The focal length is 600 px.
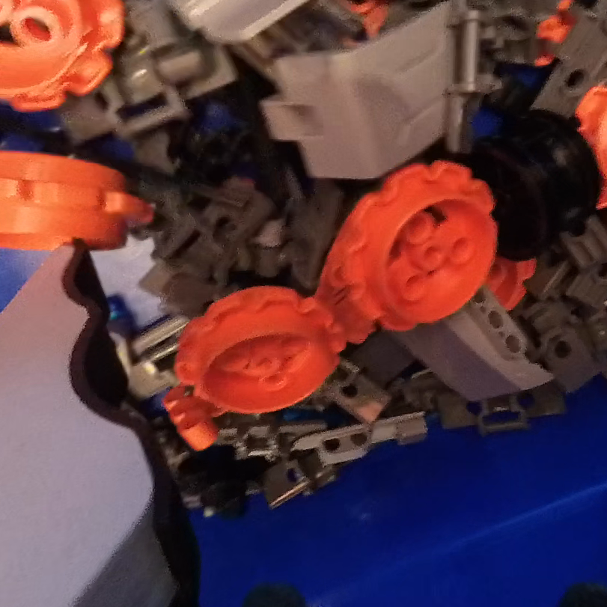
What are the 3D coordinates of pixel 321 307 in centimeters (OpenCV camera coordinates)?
(0.6, 0.0, 14.5)

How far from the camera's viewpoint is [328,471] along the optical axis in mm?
189

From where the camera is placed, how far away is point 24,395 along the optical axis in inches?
3.70

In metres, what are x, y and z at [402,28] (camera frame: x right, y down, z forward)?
(0.019, -0.050, 0.105)

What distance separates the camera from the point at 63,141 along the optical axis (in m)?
0.14

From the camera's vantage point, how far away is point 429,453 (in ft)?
0.61

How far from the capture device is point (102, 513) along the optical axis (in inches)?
2.98

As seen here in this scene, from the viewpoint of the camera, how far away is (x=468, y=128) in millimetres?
122

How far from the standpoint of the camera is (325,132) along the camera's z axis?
0.12 m

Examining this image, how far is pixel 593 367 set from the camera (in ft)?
0.48

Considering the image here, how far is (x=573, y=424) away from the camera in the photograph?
169mm

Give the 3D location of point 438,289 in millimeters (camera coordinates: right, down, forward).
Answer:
(33, -4, 137)
